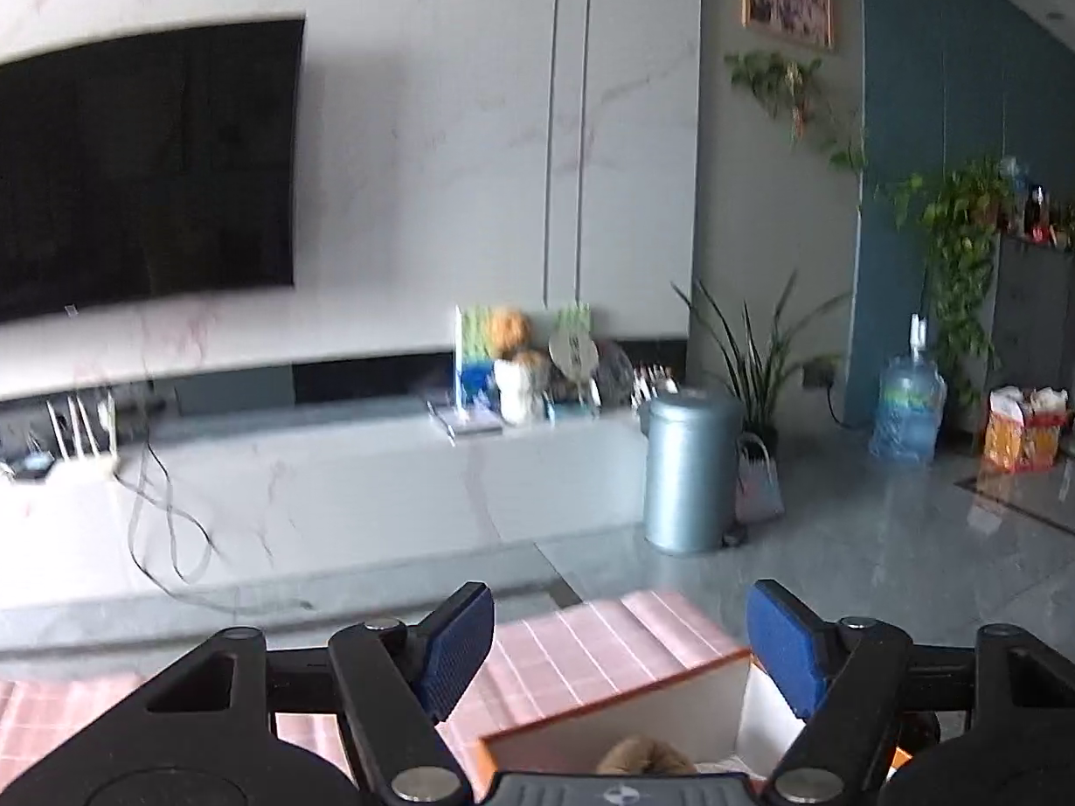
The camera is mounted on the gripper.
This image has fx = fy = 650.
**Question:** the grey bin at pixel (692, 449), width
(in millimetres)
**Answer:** 229 mm

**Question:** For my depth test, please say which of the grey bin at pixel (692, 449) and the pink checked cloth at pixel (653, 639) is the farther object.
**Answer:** the grey bin

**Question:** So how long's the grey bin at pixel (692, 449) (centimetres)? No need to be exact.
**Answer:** 42 cm

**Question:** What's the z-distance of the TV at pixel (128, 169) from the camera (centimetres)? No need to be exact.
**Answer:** 110 cm

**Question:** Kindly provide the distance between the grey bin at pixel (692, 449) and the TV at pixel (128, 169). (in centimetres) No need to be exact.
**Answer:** 158 cm

